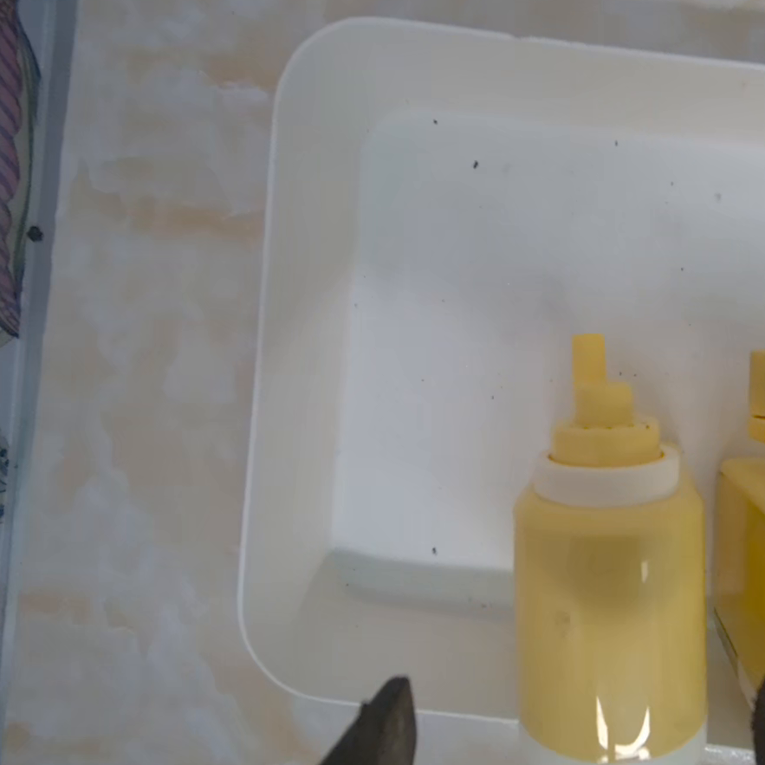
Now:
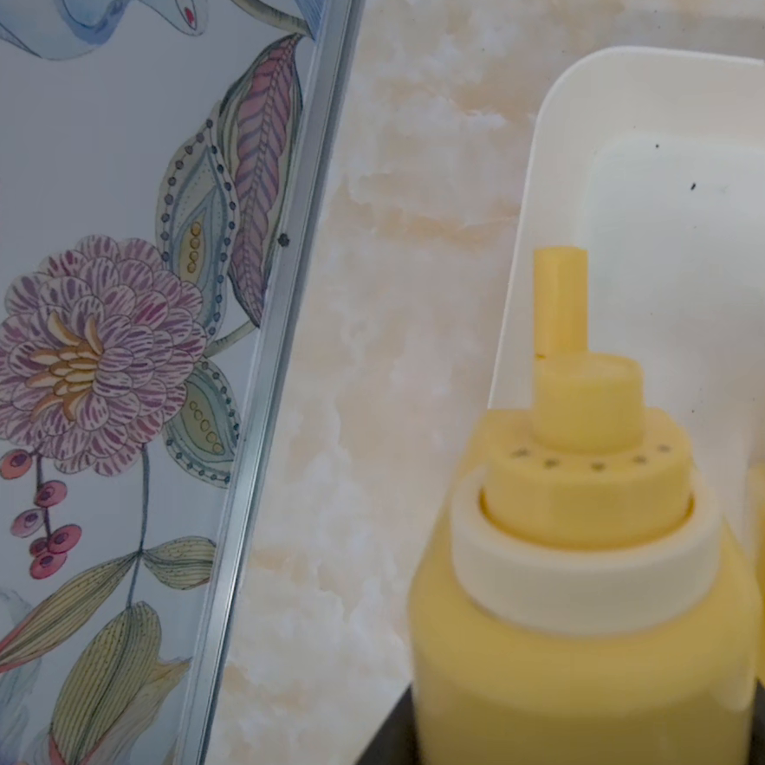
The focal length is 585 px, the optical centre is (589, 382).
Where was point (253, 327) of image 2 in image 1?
[8, 337]
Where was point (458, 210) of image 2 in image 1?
[223, 196]
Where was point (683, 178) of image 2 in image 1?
[465, 155]
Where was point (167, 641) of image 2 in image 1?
out of view
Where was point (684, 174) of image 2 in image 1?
[465, 152]
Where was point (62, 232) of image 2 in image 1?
out of view
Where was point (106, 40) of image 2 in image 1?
out of view
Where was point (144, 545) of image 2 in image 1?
out of view
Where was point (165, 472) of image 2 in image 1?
out of view
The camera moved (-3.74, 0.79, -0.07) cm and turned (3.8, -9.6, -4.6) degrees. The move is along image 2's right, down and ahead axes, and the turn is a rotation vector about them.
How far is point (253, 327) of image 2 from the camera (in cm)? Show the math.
Same point in image 1: (8, 337)
Lens distortion: small
Corrected for the turn = (8, 337) rotated by (-3.8, 9.6, 4.6) degrees = (181, 343)
Shift in x = 181 - 253 = -72 px
Pixels from centre = 181 - 589 = -408 px
Depth = (focal length * move right - pixels from centre * move ahead) / shift = (585 * (-3.74) - (-408) * (-0.07)) / (-72) = (-2187.9 - 28.56) / (-72) = -2216.46 / (-72) = 30.8 cm
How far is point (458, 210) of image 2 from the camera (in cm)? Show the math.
Same point in image 1: (223, 196)
Lens distortion: small, but non-square pixels can throw off triangulation
Depth: about 23.2 cm
